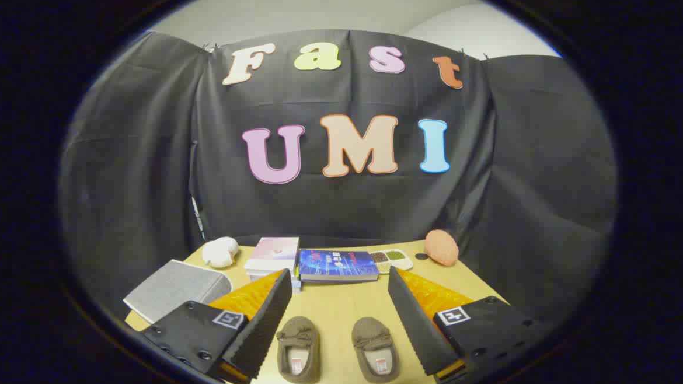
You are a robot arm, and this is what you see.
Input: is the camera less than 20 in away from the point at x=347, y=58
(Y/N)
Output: N
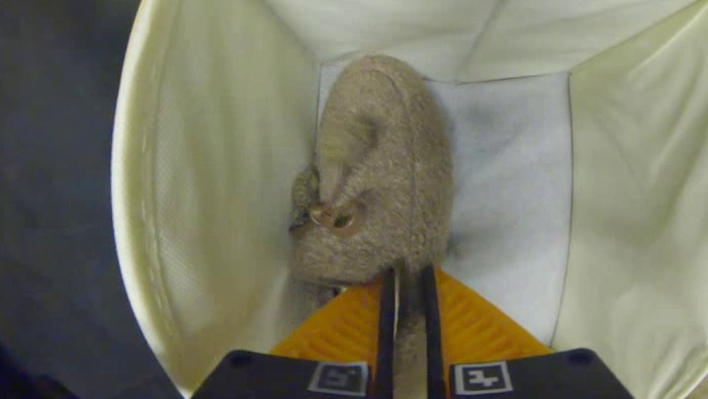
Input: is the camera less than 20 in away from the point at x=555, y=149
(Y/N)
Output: Y
